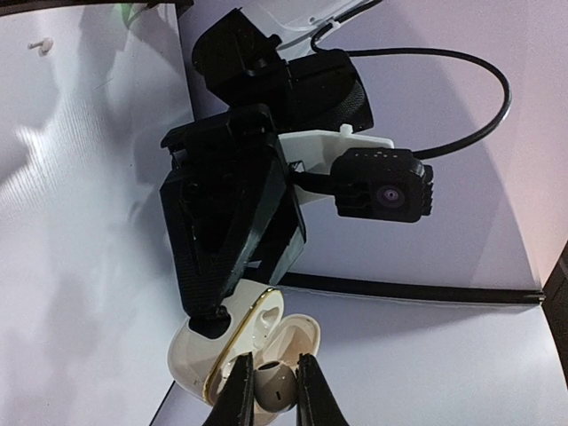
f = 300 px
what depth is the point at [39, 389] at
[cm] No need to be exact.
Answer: 26 centimeters
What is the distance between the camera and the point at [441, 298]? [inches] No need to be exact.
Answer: 29 inches
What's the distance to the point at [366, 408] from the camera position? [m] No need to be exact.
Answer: 0.51 meters
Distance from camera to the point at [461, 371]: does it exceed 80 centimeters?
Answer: No
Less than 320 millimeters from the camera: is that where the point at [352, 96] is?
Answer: Yes
